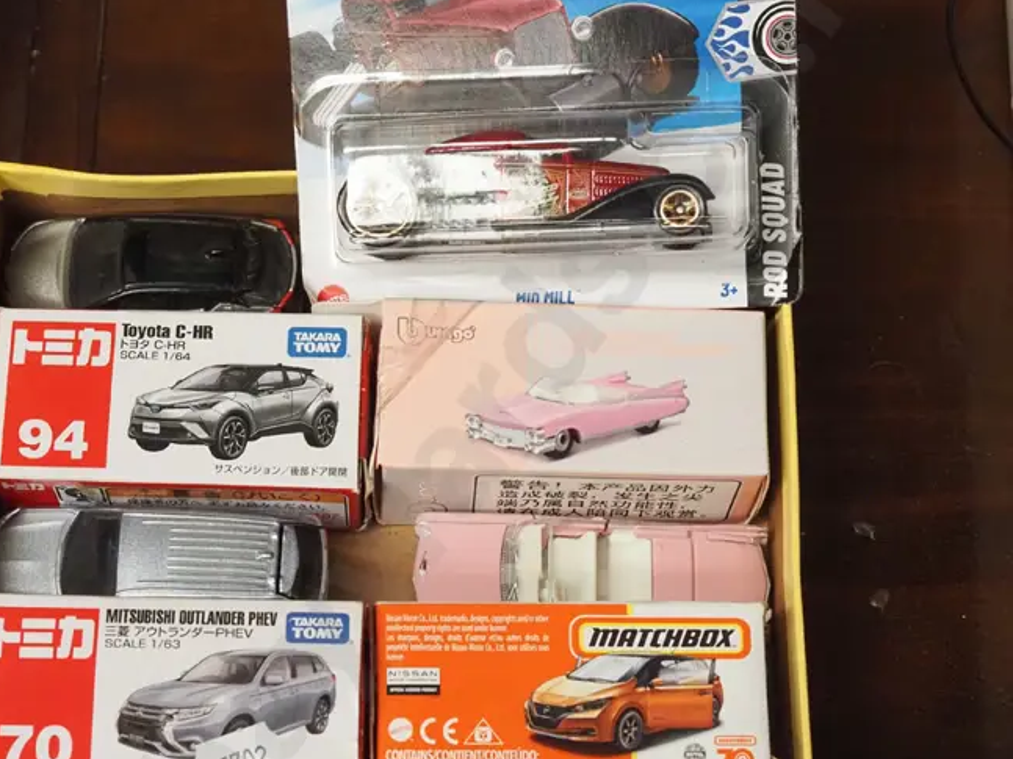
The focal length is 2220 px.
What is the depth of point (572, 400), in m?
0.466
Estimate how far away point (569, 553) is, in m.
0.470
